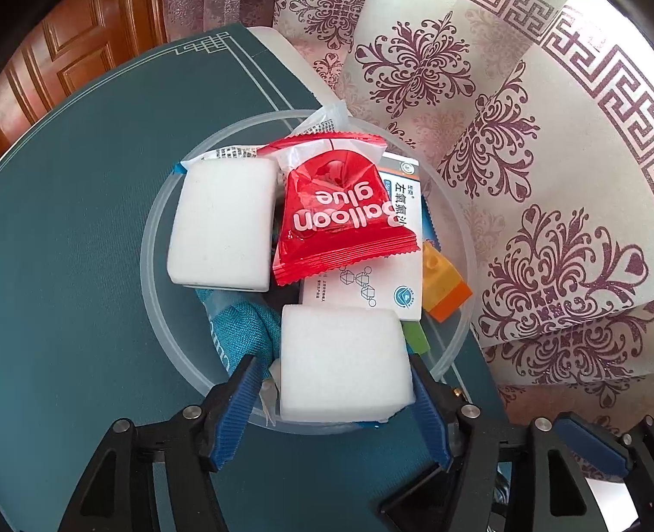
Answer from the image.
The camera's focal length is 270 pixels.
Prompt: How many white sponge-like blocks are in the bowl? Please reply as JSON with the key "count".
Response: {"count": 2}

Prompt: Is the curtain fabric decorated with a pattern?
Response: Yes, it is.

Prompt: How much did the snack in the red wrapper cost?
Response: Can't tell from the photo.

Prompt: What is the distance between the camera and the surface at (310, 121)?
Response: Close to 6 inches.

Prompt: Is the surface at (290, 268) less than 6.1 inches out from the lens? Reply YES or NO.
Response: YES

Prompt: how far between the white medicine box near (400, 288) and the surface at (310, 121)
Response: The distance is about 5 inches.

Prompt: How far off is the white medicine box near (400, 288) from whoever took this picture?
Response: Roughly 5 inches.

